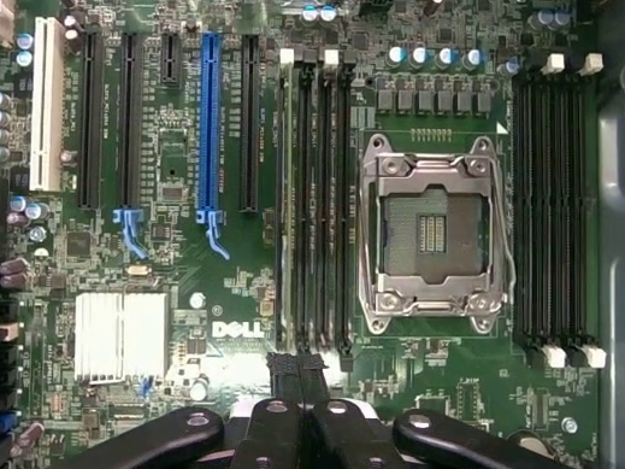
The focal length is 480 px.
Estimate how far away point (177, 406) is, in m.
0.246
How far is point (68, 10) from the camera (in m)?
0.252
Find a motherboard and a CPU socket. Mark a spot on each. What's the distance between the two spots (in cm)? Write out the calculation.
Motherboard: at (287, 156), depth: about 25.1 cm
CPU socket: at (436, 258), depth: about 25.0 cm
Offset across the image: about 9.5 cm
Depth offset = 25.1 - 25.0 = 0.1 cm
Total distance = sqrt(offset across the image^2 + depth offset^2) = sqrt(9.5^2 + 0.1^2) = 9.5 cm
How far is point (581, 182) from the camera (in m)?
0.252
